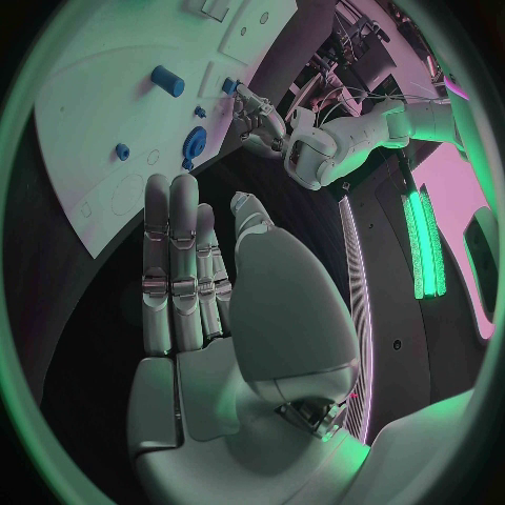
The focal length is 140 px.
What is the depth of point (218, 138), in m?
0.350
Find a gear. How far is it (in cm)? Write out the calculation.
Position in the image: (193, 142)
Endpoints: (183, 167), (202, 128)
Apparent size = sqrt((202 - 183)^2 + (167 - 128)^2) = 43 px
Real size ≈ 7.9 cm
Distance = focal length * real size / apparent size = 140 * 7.9 / 43 = 25.7 cm
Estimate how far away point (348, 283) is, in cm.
189.5
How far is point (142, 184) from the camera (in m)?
0.195
